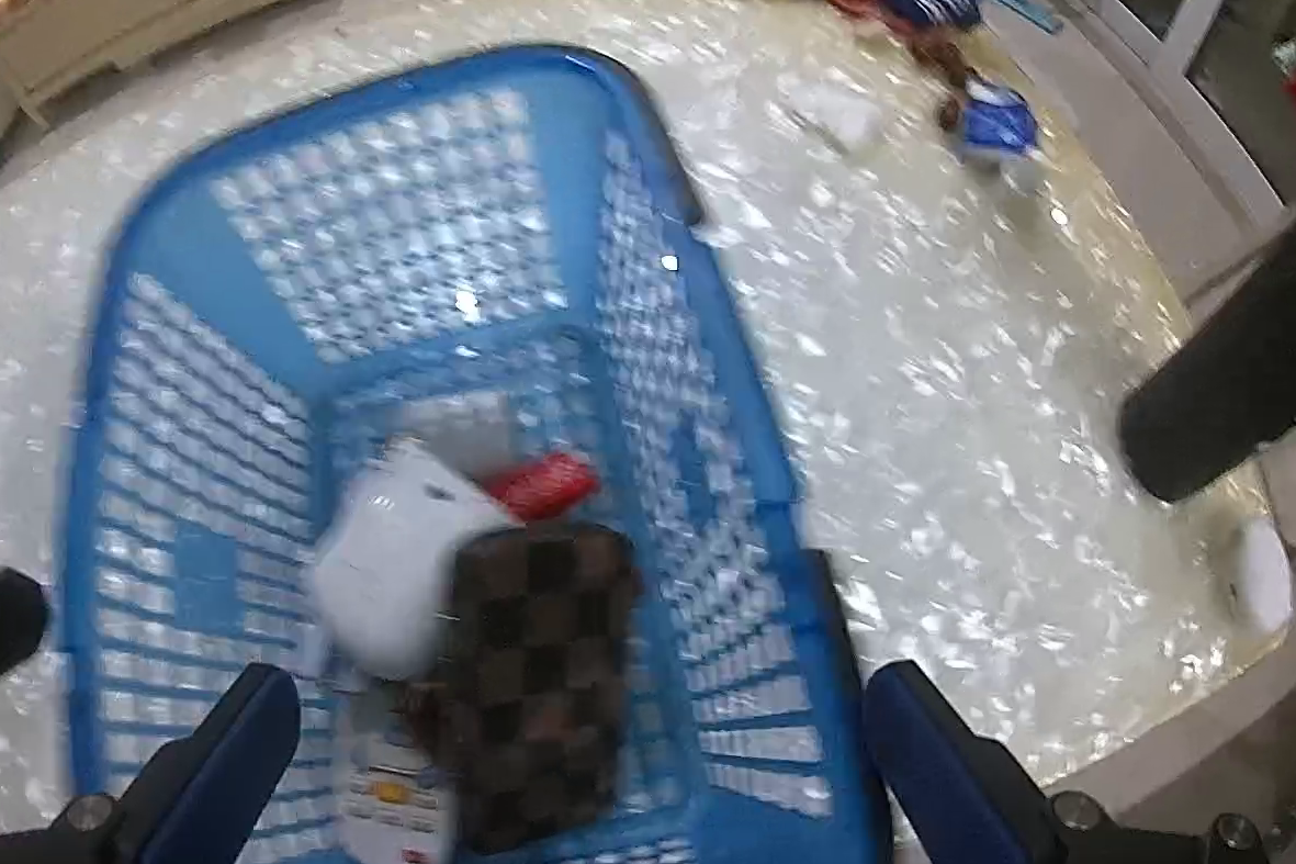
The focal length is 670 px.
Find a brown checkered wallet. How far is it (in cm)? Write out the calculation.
Location: (547, 691)
Edges: (409, 676), (628, 696)
Span in pixels = √((628 − 409)² + (696 − 676)²) = 220 px
True span ≈ 7.1 cm
Depth = focal length × true span ÷ span in pixels = 670 × 7.1 ÷ 220 = 21.6 cm
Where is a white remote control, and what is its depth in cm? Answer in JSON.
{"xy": [398, 806], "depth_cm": 22.8}
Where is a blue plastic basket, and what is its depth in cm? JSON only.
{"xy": [404, 240], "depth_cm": 26.2}
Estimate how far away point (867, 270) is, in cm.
32.1
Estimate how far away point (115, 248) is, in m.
0.184
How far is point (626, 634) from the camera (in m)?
0.211
